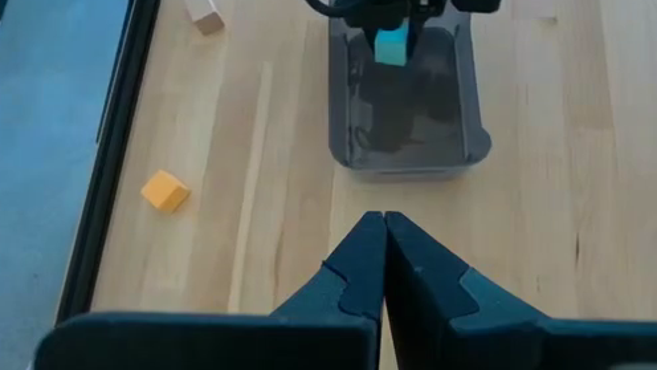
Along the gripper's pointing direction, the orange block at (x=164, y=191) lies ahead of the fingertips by 30.6 cm.
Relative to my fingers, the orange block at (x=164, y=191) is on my left.
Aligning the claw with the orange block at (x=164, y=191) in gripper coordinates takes 19.7 cm to the left and 12.9 cm down.
